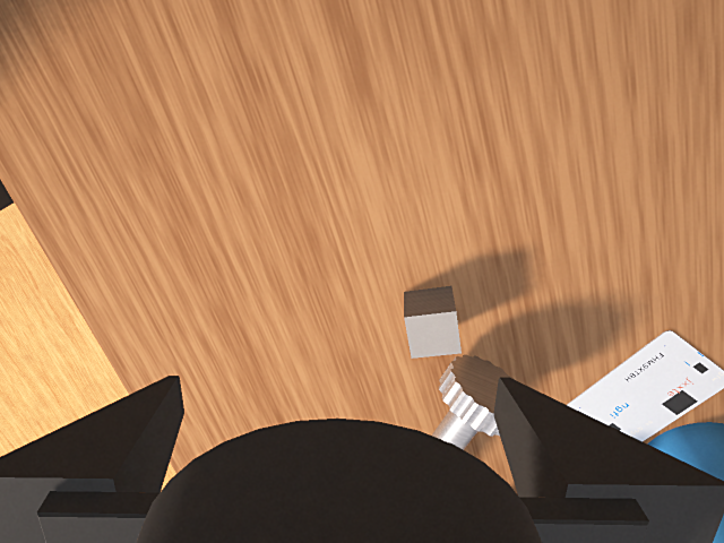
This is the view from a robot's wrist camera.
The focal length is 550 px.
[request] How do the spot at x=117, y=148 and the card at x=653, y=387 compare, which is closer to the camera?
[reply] the spot at x=117, y=148
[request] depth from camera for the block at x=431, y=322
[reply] about 29.3 cm
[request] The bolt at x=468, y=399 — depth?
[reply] about 29.6 cm
